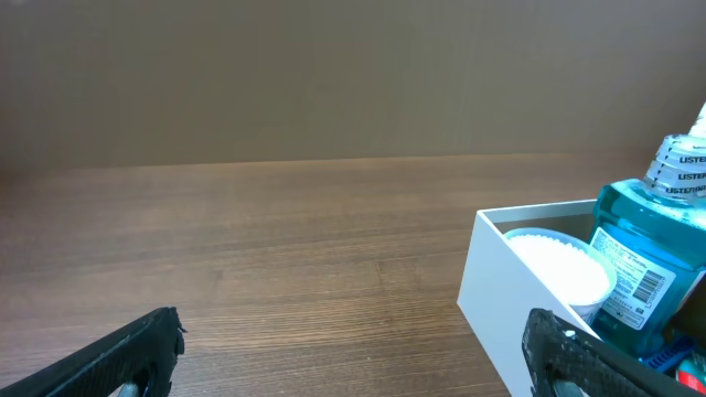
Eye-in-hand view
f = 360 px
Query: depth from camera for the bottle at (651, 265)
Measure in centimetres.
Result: 23.9 centimetres
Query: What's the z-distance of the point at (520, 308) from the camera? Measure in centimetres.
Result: 23.6 centimetres
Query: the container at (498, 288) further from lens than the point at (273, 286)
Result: no
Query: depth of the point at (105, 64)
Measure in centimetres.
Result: 50.3 centimetres
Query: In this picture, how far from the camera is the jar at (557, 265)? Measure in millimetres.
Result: 261 millimetres
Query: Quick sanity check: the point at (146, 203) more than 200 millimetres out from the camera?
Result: yes
